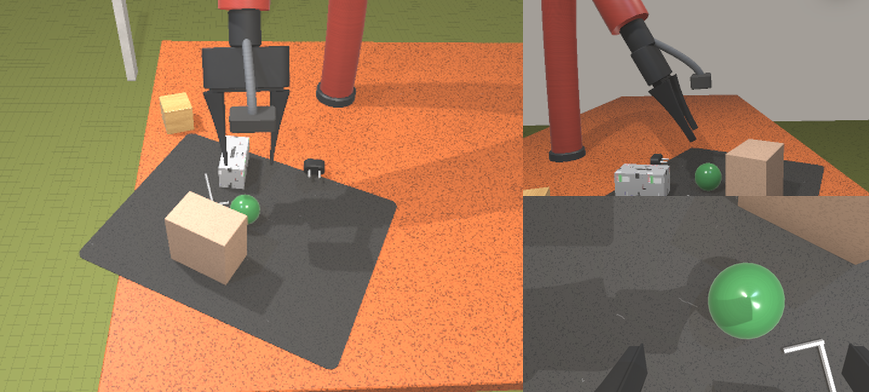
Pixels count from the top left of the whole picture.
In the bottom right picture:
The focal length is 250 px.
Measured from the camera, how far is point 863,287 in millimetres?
180

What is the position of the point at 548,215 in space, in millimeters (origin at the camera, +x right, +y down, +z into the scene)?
(-122, -65, 221)

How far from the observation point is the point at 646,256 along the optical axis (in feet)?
0.68

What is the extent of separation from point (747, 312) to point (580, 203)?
0.17m

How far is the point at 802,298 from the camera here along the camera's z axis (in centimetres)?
18.5

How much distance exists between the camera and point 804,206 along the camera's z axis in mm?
147

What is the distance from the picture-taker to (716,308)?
152 millimetres

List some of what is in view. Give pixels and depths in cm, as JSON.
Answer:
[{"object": "hex key", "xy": [830, 381], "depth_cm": 17.4}, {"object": "ball", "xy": [746, 301], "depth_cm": 14.1}]

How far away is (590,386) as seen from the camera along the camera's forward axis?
0.668ft

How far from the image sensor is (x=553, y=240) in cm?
21.9

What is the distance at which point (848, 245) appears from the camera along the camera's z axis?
0.16 metres

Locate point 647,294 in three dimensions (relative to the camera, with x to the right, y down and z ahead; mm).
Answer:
(-38, 0, 203)
